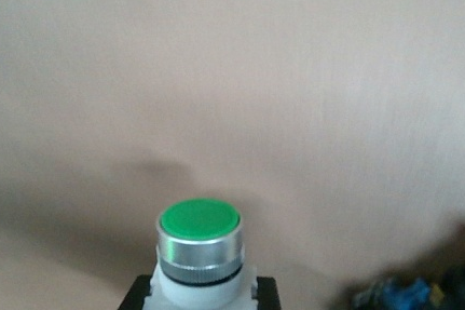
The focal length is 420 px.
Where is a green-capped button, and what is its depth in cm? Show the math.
Position in the image: (202, 218)
Edges: (160, 219), (238, 219)
Span in the image = 238 - 160 = 78 px
Actual span: about 2.5 cm
Depth = focal length * actual span / span in the image = 420 * 2.5 / 78 = 13.5 cm
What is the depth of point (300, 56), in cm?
15.8
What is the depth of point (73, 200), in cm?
16.7
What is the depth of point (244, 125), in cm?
16.4
